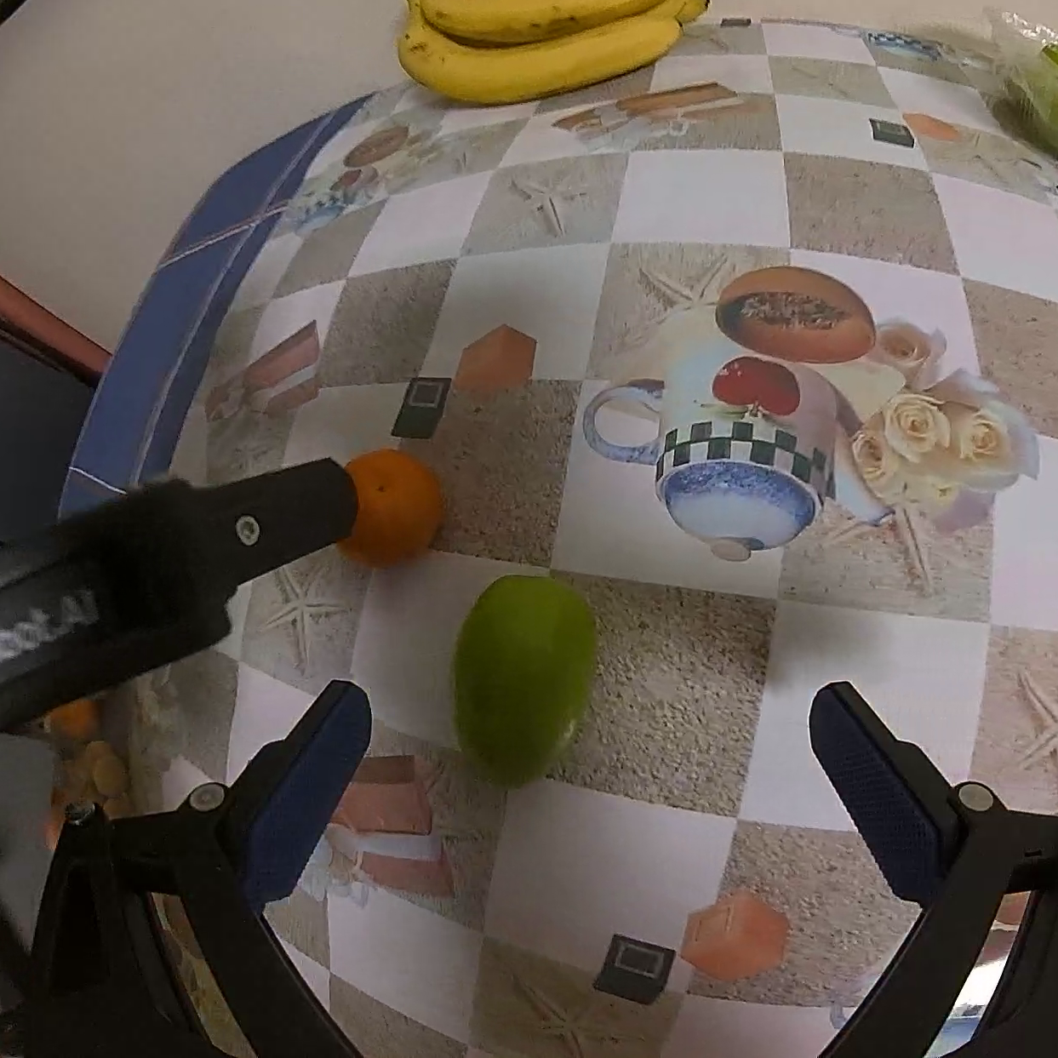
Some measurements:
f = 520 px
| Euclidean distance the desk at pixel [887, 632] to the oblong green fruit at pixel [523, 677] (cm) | 9.7 |
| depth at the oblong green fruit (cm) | 11.8 |
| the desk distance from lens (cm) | 12.4 |
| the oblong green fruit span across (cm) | 3.5 |
